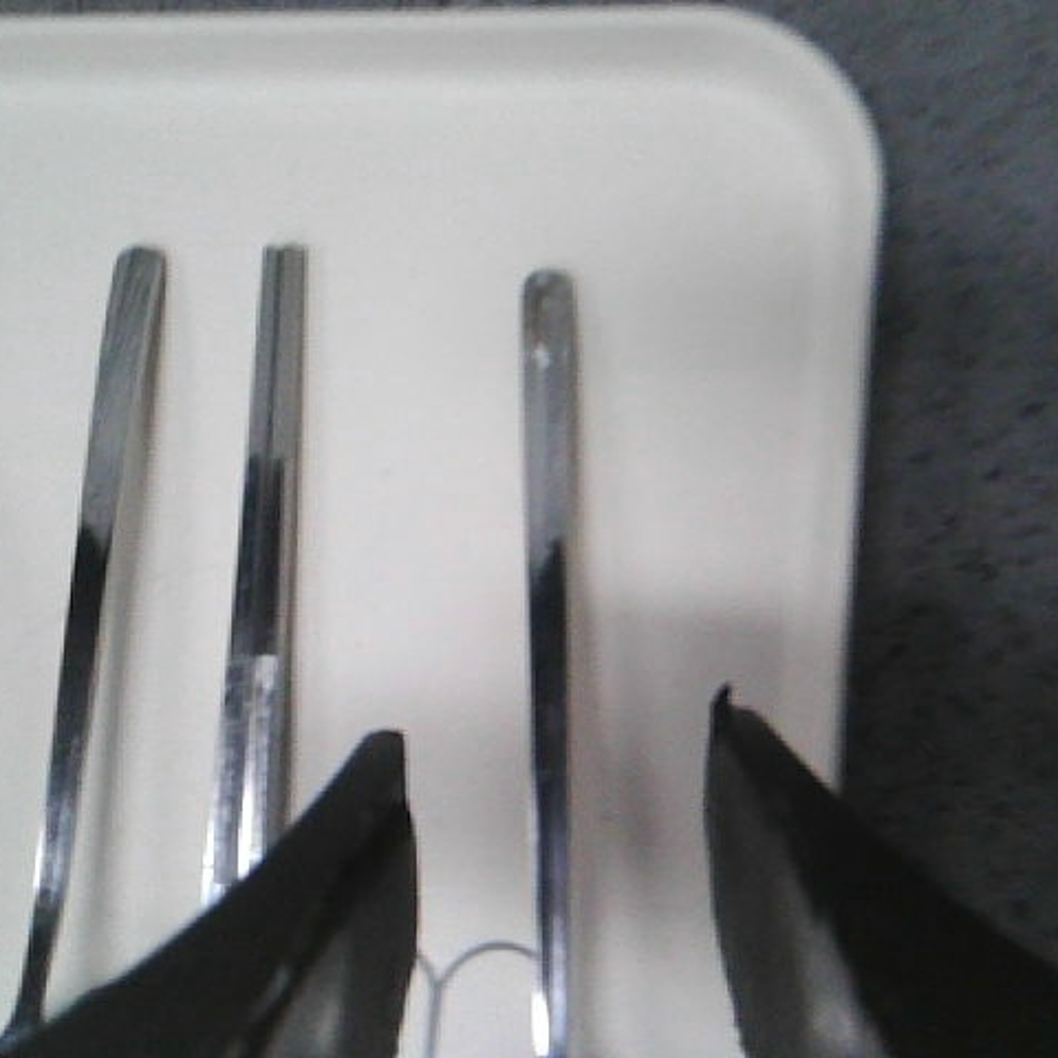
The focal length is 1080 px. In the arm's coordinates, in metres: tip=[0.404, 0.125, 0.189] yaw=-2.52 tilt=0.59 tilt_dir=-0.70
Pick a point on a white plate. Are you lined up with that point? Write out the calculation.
White plate: at (677, 155)
Where the gripper would land: (636, 777)
Error right in the image ≈ 0.012 m
Error up in the image ≈ 0.109 m
Image right, in the arm's axes = (cos(yaw), sin(yaw)) = (cos(-2.52), sin(-2.52)) = (-0.813, -0.582)
Image up, in the arm's axes = (-sin(yaw), cos(yaw)) = (0.582, -0.813)
Move = error right · image right + error up · image up = 0.012 · (-0.813, -0.582) + 0.109 · (0.582, -0.813) = (0.054, -0.096) m
Target = tip + move = (0.404, 0.125) + (0.054, -0.096) = (0.458, 0.029) m
Length of the move = √(0.054² + (-0.096)²) = 0.110 m
Lined up (within 0.02 m)? 0.110 ≥ 0.02, so no
